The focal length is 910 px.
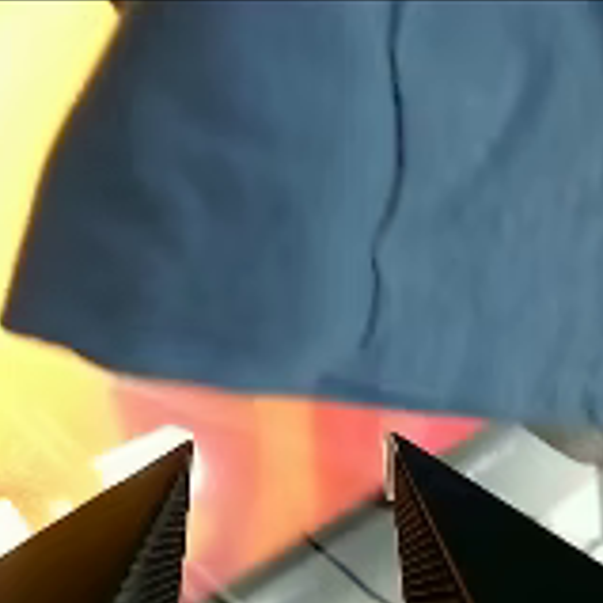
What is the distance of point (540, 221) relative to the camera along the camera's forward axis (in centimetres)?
31.3

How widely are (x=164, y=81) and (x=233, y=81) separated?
0.017 meters

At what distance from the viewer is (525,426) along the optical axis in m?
0.359

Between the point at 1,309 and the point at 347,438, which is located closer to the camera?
the point at 1,309

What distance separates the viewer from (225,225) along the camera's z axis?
219mm

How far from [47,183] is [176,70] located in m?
0.037

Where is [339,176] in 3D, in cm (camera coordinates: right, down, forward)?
(1.0, -3.2, 23.7)

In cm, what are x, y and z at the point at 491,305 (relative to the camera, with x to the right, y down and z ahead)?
(6.5, 0.1, 31.3)

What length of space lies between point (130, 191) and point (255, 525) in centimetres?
12.0

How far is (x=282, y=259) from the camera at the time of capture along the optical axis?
0.770ft

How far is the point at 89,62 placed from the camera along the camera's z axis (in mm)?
184

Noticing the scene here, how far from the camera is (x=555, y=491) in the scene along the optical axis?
1.299ft

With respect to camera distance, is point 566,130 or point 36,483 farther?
point 566,130

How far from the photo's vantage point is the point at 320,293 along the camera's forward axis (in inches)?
9.78

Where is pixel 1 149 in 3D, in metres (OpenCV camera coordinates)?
(-0.059, -0.030, 0.179)

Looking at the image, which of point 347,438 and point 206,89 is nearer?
point 206,89

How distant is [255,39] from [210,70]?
0.013 metres

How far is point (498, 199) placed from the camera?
292 mm

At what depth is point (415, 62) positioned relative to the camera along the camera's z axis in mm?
246

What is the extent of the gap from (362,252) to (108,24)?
0.099m

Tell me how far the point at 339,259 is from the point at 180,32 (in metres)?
0.080
